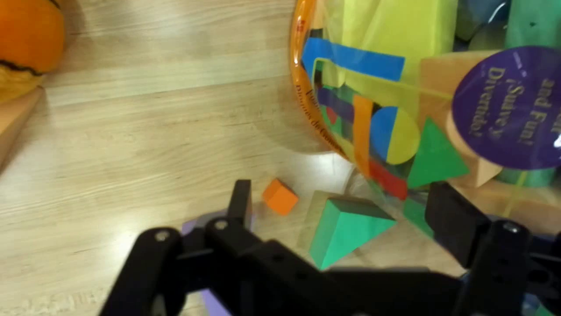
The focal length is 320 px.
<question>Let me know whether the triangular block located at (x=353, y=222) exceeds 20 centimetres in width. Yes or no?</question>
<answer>no</answer>
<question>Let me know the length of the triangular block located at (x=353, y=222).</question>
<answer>about 8.7 centimetres</answer>
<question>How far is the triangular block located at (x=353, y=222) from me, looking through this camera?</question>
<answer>about 34.8 centimetres</answer>
